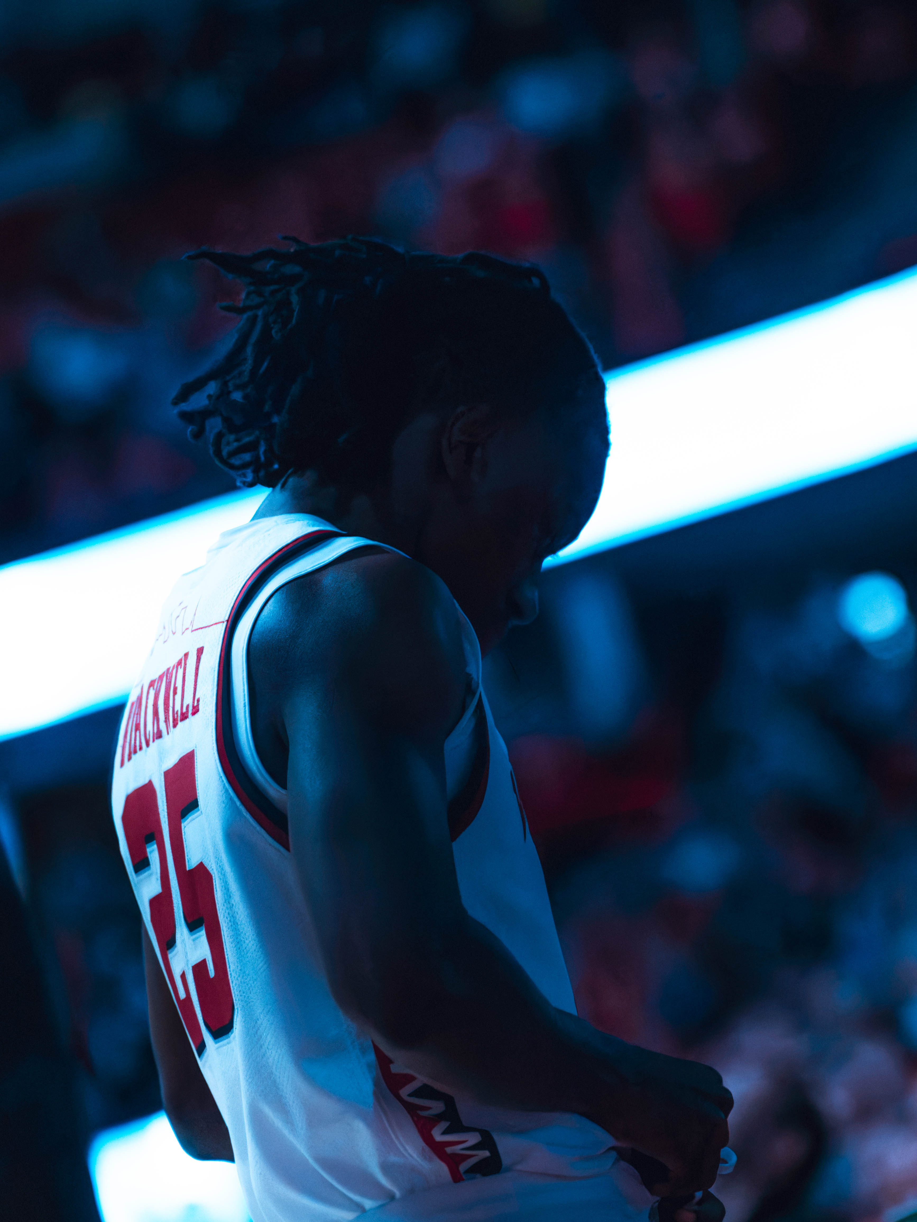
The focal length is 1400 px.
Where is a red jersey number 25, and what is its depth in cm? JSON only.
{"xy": [185, 902], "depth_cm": 102.2}
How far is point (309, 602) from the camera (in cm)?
91.2
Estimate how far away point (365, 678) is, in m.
0.868
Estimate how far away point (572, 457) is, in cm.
115.4
